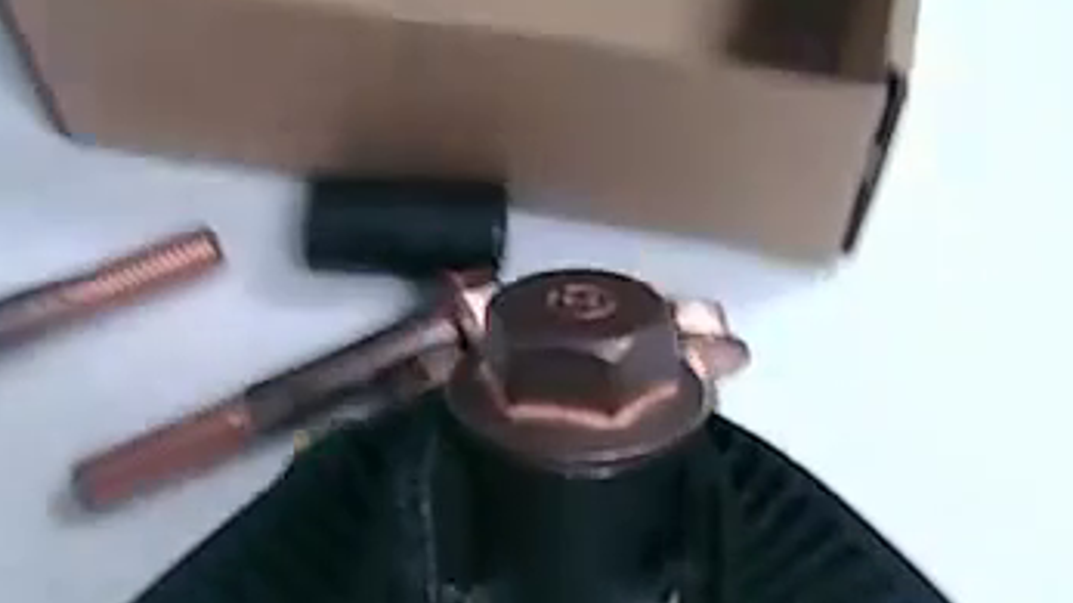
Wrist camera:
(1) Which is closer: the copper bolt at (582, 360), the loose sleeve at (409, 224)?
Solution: Comparing the copper bolt at (582, 360) with the loose sleeve at (409, 224), the nearer to the camera is the copper bolt.
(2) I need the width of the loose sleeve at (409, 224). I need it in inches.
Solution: A gripper closing on the loose sleeve at (409, 224) needs an opening of about 0.7 in.
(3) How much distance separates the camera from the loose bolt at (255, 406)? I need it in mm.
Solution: The camera sees the loose bolt at (255, 406) at a depth of 227 mm.
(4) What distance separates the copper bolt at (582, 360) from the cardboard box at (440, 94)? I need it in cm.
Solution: The real-world distance between the copper bolt at (582, 360) and the cardboard box at (440, 94) is approximately 12.8 cm.
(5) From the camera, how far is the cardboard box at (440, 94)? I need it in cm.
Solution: The cardboard box at (440, 94) lies at roughly 23.4 cm from the camera.
